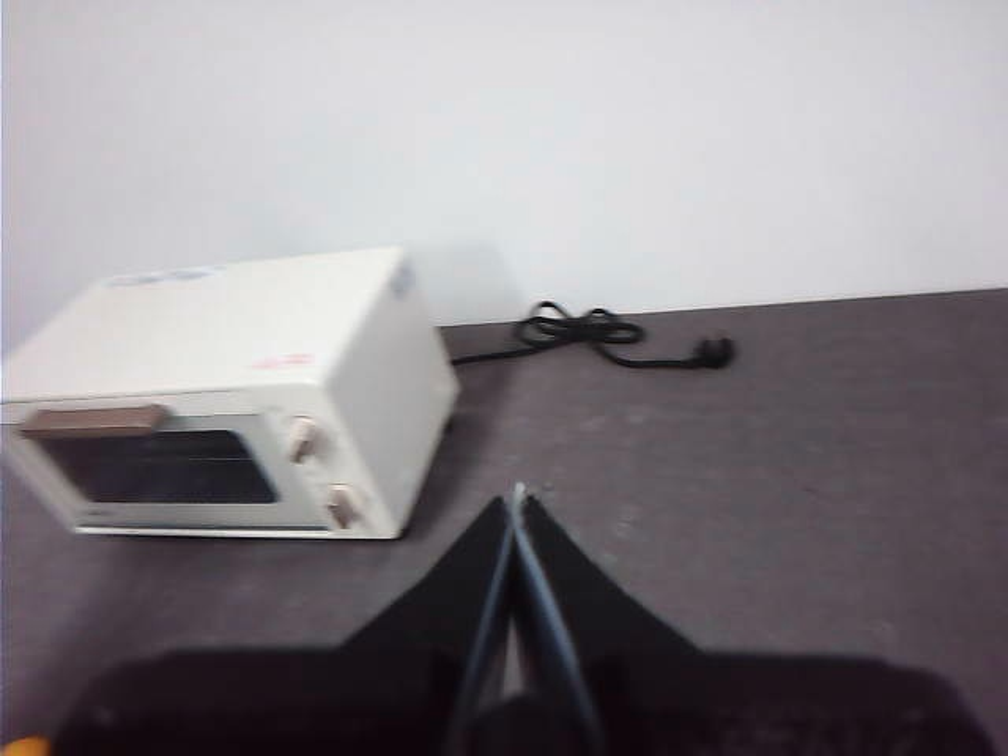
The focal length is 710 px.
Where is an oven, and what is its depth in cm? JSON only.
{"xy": [221, 400], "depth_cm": 54.4}
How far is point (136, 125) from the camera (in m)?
0.795
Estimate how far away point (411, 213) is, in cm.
81.2
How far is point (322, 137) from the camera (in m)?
0.769
